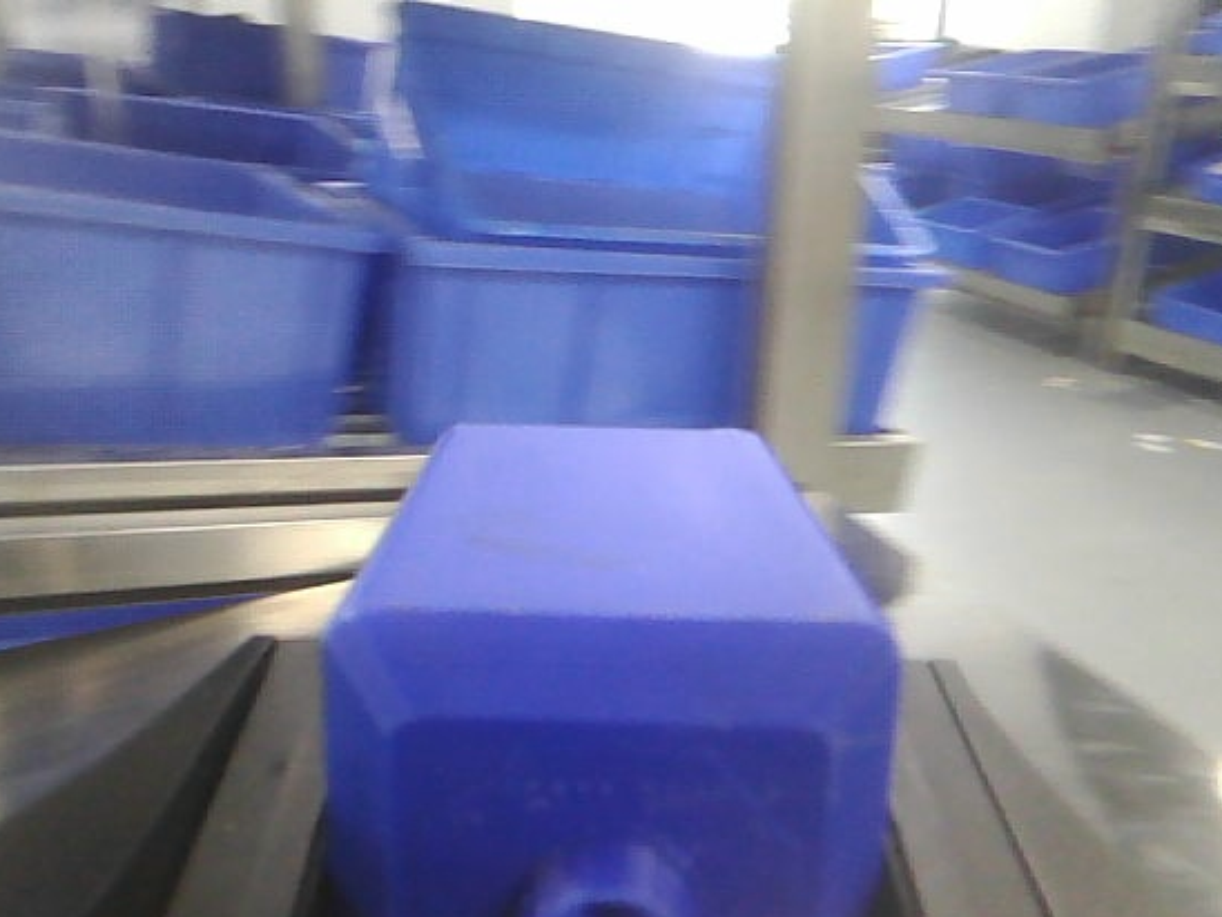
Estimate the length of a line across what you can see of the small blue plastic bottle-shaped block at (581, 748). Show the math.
Actual size ≈ 4.1 cm
Edges: (329, 745), (889, 752)
Size in the image = √((889 - 329)² + (752 - 745)²) = 560 px
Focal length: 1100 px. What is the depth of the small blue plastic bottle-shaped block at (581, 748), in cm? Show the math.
Depth = focal length × actual size / size in the image = 1100 × 4.1 / 560 = 8.1 cm
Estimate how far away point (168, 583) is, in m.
0.680
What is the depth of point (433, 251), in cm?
76.0
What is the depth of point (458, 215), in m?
0.791
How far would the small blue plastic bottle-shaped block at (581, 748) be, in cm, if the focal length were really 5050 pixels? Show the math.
Depth = focal length × actual size / size in the image = 5050 × 4.1 / 560 = 37.0 cm
